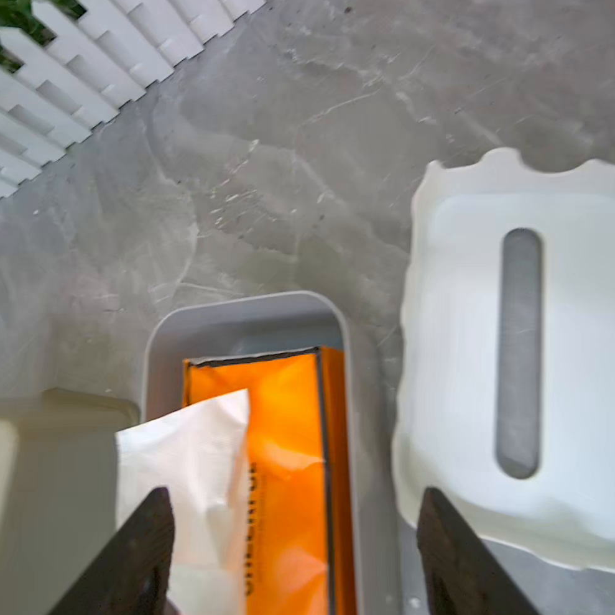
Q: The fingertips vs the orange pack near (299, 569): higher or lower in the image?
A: Higher.
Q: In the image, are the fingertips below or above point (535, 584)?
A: Above.
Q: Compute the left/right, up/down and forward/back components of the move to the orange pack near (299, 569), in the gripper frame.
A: Right by 0.004 m, down by 0.110 m, forward by 0.050 m.
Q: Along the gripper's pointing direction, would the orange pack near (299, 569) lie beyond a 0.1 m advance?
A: No.
